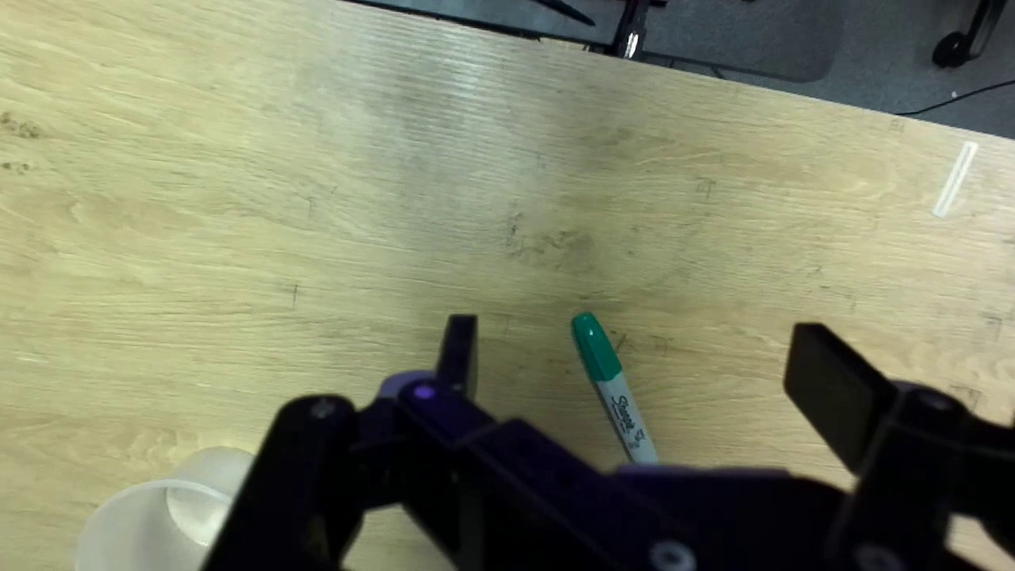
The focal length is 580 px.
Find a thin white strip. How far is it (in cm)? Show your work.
Location: (955, 178)
Opposite edges: (938, 216), (972, 142)
Apparent span = √((972 − 938)² + (216 − 142)²) = 81 px
Physical span ≈ 5.8 cm
Distance = focal length × physical span / apparent span = 580 × 5.8 / 81 = 41.5 cm
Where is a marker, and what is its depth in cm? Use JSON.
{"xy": [618, 396], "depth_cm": 42.9}
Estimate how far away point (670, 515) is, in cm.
7.5
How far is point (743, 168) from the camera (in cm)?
42.2
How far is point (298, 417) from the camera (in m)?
0.105
